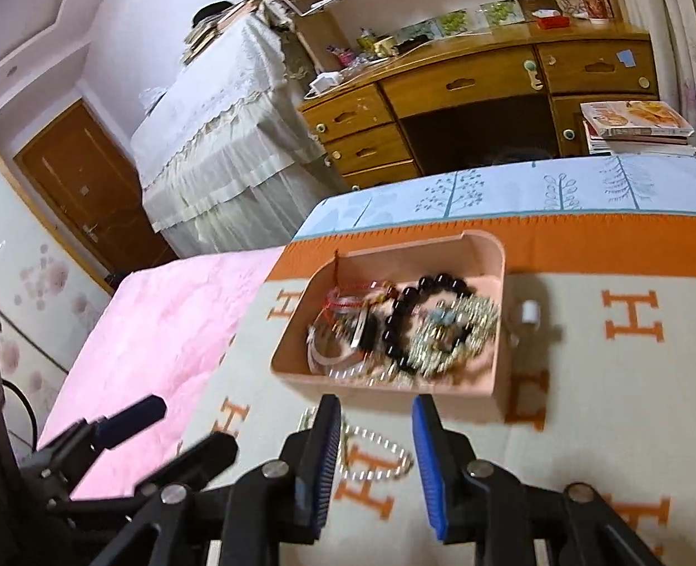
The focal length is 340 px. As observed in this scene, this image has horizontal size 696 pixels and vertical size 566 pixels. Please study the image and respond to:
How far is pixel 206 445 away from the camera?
4.95 inches

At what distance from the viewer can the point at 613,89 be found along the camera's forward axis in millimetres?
592

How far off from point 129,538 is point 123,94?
124.87 inches

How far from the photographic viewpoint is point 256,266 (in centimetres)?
80.3

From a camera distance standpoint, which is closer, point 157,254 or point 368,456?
point 368,456

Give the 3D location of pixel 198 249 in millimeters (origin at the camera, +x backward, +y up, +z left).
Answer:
(-2055, 234, 971)

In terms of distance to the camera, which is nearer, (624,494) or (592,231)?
(624,494)

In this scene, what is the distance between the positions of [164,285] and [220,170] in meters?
0.616

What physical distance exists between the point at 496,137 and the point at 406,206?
40.21 inches

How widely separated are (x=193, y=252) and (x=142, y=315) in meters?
1.130

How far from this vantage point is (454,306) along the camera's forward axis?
244 mm

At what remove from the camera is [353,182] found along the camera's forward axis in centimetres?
133.8

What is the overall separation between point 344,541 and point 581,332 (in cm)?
21.5

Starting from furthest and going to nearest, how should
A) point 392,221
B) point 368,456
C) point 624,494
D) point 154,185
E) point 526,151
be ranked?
point 154,185 → point 526,151 → point 392,221 → point 368,456 → point 624,494

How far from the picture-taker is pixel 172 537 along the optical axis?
49mm

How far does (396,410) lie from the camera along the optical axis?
0.719 feet

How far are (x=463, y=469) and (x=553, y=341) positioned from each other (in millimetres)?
170

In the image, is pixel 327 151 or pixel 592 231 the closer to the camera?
pixel 592 231

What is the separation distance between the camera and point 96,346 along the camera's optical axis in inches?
51.16

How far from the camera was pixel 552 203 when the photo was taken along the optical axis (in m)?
0.290

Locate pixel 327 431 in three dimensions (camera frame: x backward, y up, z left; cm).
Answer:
(-9.5, -4.4, 0.7)

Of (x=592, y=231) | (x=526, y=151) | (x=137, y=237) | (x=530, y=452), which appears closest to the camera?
(x=530, y=452)

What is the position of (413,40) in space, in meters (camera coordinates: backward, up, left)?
(-1.120, 1.005, -0.238)
